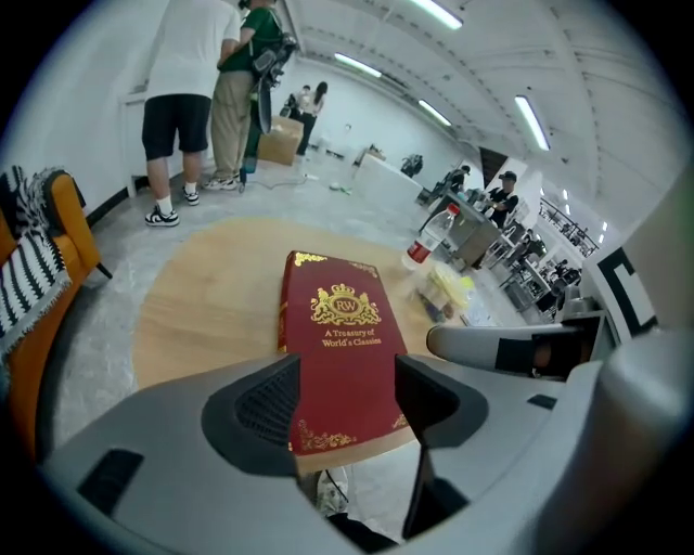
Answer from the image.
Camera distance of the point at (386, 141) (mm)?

~4041 millimeters

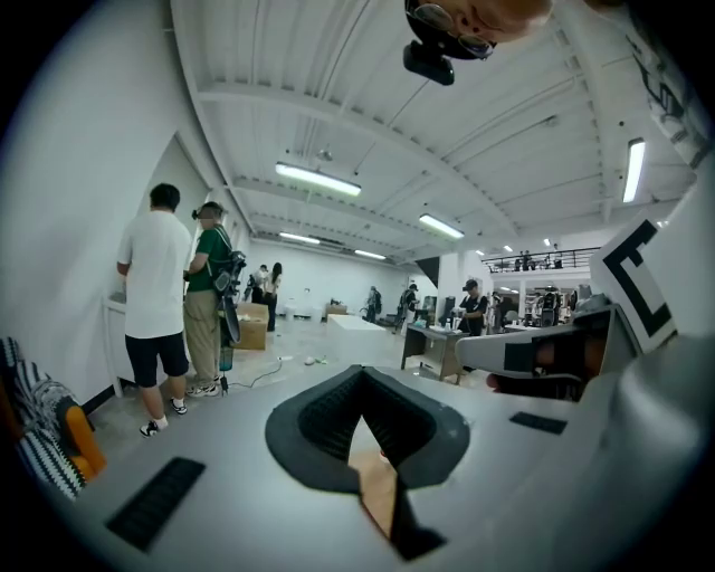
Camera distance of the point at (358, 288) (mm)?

~5800 millimeters

